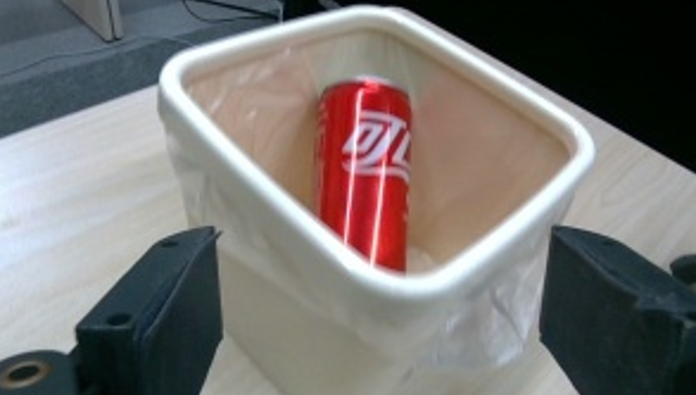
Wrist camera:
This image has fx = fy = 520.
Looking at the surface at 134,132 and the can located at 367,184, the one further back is the surface at 134,132.
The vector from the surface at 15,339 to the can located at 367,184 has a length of 21.4 centimeters.
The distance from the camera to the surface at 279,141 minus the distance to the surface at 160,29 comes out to -141.6 centimeters.
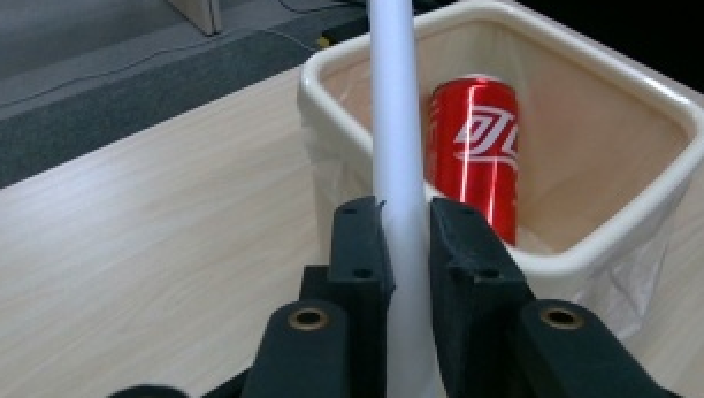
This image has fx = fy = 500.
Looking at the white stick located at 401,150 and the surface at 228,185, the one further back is the surface at 228,185.
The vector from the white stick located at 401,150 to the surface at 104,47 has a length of 180.9 centimeters.
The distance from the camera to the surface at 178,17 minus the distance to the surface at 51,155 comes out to 48.6 centimeters.
